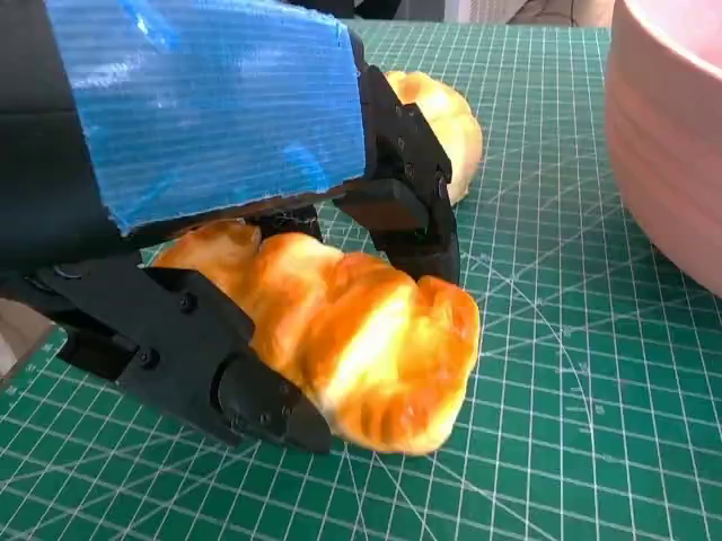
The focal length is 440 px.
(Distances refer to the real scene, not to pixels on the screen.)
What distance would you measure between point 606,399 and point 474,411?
4.5cm

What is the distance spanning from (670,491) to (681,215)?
8.1 cm

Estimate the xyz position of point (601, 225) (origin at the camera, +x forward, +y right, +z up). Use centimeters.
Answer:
(20.1, 11.1, 2.2)

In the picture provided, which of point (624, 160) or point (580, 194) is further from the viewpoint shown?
point (580, 194)

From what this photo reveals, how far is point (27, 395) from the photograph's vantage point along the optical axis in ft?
0.540

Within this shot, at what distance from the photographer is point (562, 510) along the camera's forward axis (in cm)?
12.7

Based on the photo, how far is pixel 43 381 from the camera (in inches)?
6.62

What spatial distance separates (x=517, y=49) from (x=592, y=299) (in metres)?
0.236

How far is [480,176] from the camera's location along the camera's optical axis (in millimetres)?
232

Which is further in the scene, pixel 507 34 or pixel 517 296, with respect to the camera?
pixel 507 34

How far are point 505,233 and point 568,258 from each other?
2.9cm

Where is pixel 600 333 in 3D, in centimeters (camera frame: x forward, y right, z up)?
(16.5, 9.1, -2.2)

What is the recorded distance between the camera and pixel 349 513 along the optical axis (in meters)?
0.131

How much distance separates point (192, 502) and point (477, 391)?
99 millimetres

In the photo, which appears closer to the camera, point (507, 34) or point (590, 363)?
point (590, 363)

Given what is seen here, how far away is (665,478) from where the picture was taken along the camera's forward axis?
0.131 metres

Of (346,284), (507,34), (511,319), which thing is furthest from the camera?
(507,34)

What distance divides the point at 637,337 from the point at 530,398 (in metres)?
0.050

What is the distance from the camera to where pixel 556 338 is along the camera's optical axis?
0.541ft

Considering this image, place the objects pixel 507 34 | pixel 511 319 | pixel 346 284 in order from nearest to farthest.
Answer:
pixel 346 284 → pixel 511 319 → pixel 507 34

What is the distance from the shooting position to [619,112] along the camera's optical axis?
14.4 centimetres

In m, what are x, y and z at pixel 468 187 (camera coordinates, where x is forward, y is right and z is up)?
(0.224, 0.055, 0.044)

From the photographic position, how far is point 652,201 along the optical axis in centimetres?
14.0
